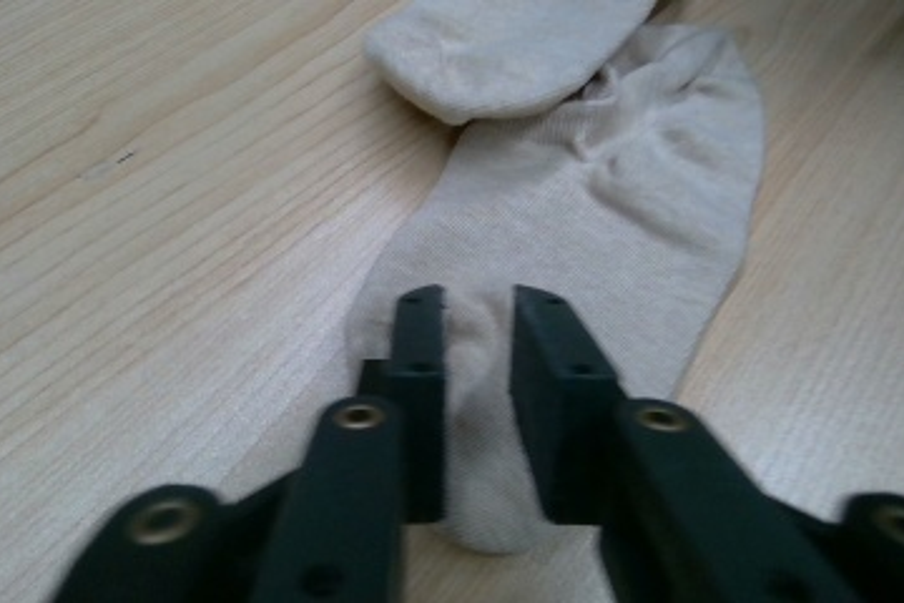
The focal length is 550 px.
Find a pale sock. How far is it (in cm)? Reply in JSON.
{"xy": [588, 204], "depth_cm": 14.6}
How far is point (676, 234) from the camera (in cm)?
14.6
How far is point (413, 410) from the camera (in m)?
0.077
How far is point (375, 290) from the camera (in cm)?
13.3
